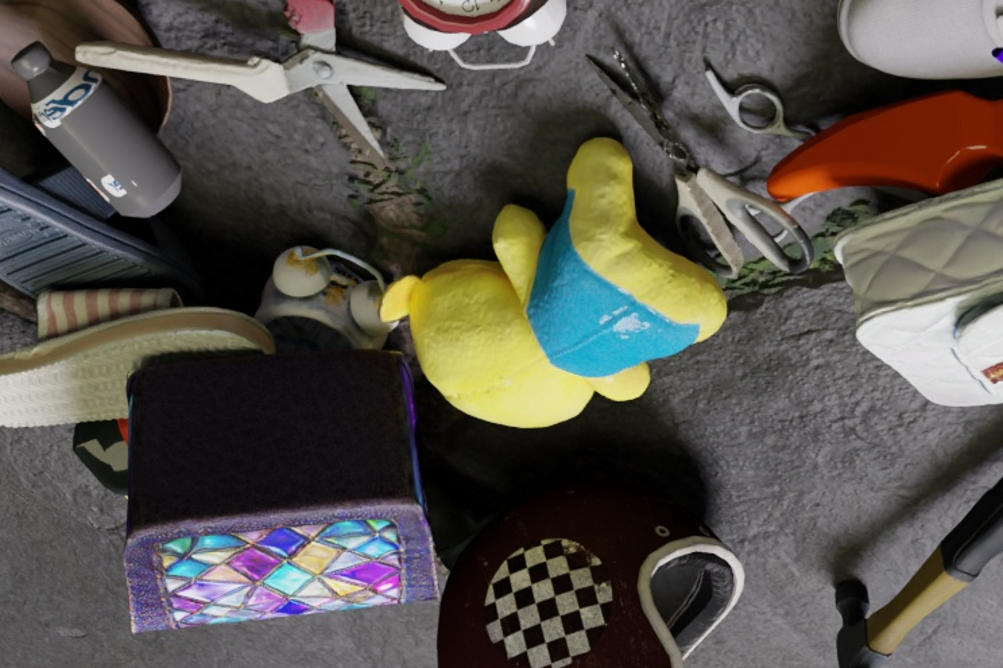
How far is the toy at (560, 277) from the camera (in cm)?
75.2
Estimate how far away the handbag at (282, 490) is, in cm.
81.3
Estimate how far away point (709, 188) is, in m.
0.680
